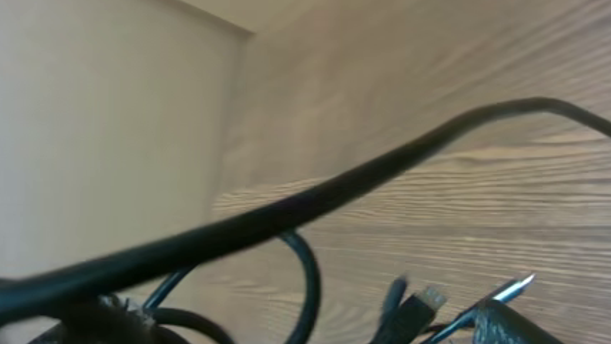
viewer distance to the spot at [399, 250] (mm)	495
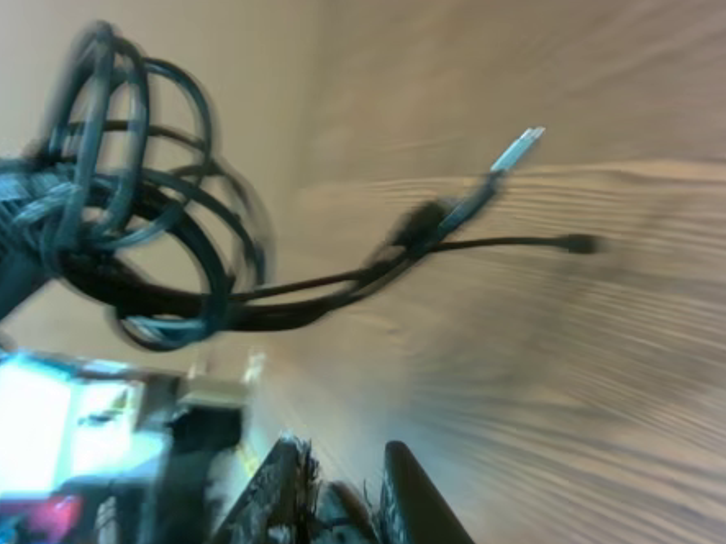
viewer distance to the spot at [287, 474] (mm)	77
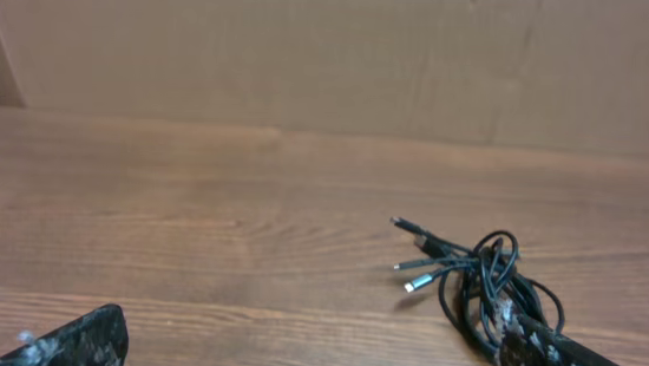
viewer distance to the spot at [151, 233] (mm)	432
